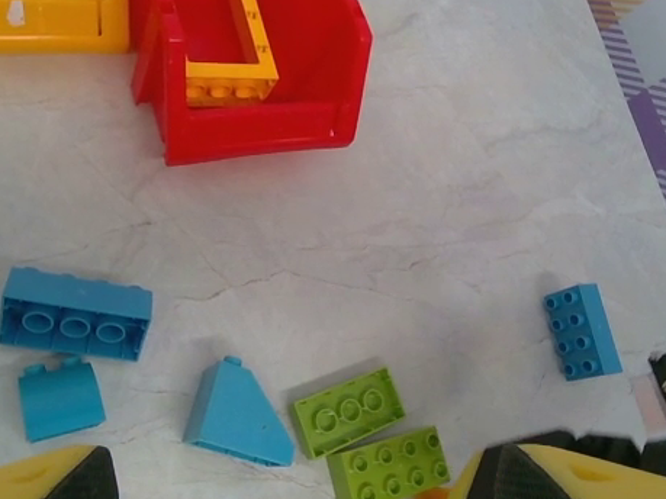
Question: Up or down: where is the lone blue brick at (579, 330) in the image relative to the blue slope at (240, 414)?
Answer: Up

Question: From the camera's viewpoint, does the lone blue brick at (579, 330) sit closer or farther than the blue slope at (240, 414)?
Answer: Farther

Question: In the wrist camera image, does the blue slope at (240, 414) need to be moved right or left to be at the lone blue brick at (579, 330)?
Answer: Right

